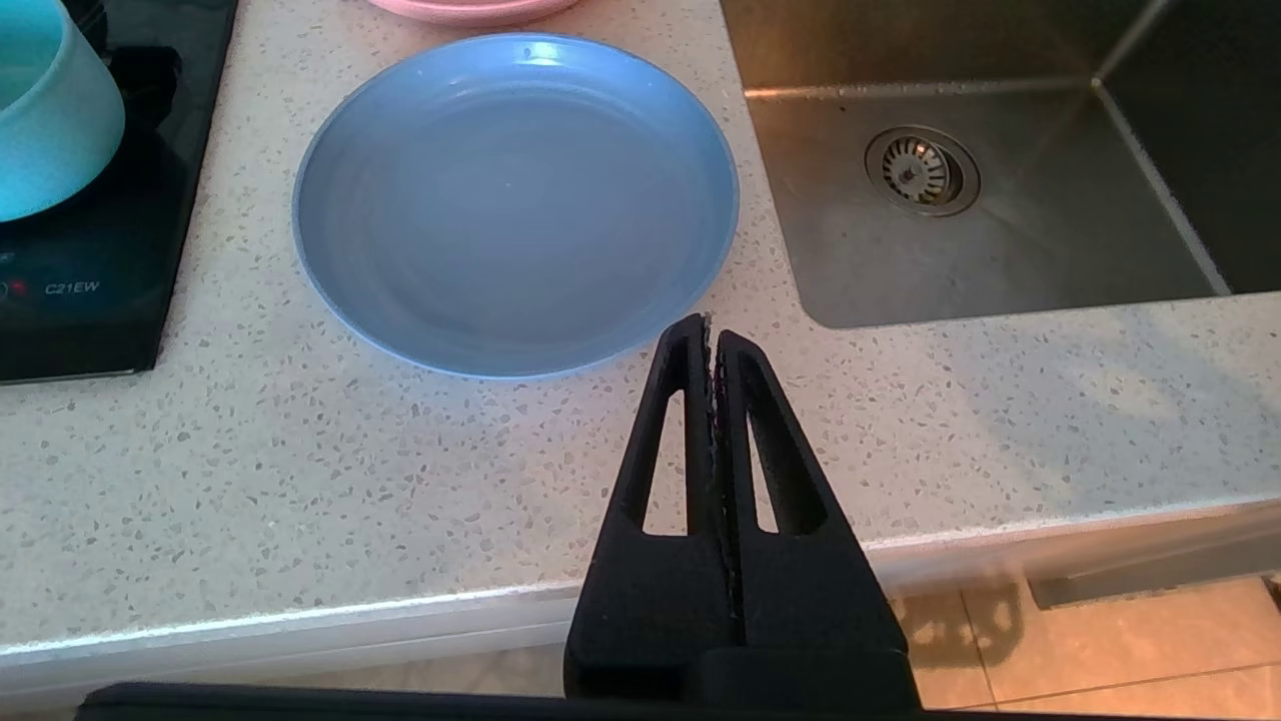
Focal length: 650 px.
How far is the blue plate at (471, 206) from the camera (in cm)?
27.8
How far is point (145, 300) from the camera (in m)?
0.27
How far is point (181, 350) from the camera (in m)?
0.26
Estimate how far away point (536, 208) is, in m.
0.31
